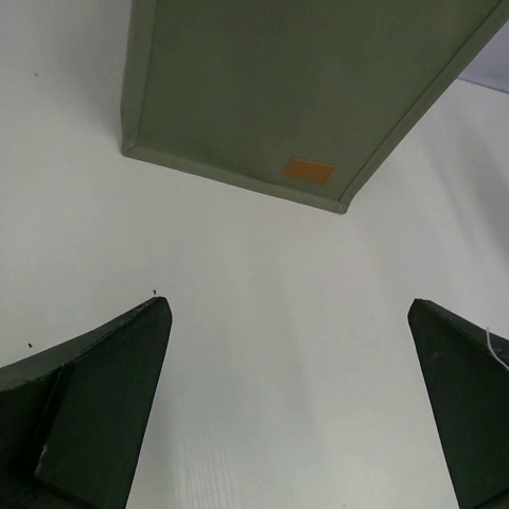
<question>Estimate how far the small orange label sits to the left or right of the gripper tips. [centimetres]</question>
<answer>right: 0.7 centimeters</answer>
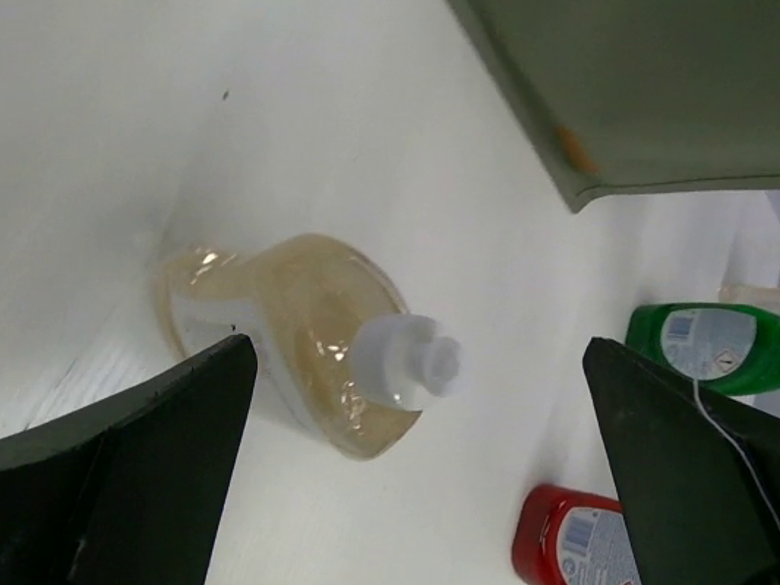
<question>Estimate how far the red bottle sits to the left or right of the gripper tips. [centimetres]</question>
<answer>right: 11.2 centimeters</answer>
